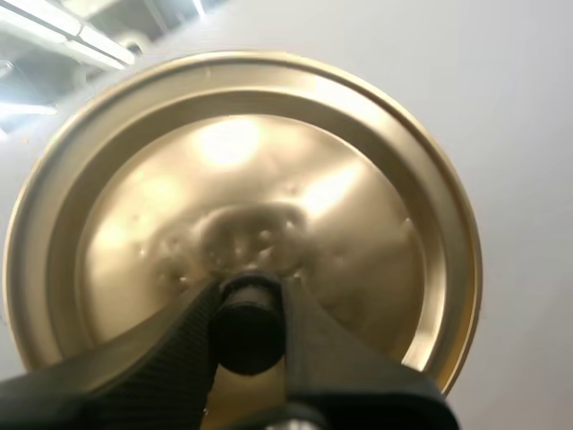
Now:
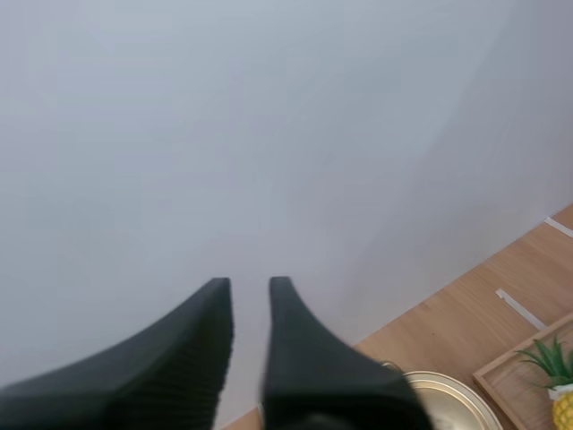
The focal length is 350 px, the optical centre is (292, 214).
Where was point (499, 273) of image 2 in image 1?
out of view
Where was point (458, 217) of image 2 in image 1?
out of view
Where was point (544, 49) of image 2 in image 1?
out of view
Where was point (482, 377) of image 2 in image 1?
out of view
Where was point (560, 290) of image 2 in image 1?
out of view
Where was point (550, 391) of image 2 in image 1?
out of view
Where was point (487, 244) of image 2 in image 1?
out of view
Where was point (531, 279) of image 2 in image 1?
out of view
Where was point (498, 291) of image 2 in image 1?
out of view
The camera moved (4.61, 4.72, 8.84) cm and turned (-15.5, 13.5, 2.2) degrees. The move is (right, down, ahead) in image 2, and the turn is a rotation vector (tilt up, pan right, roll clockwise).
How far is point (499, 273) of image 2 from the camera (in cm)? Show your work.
Match in image 1: out of view, so can't triangulate
Depth by eye ≈ 60.7 cm
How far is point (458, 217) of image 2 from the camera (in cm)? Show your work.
Match in image 1: out of view, so can't triangulate
Depth by eye ≈ 52.3 cm
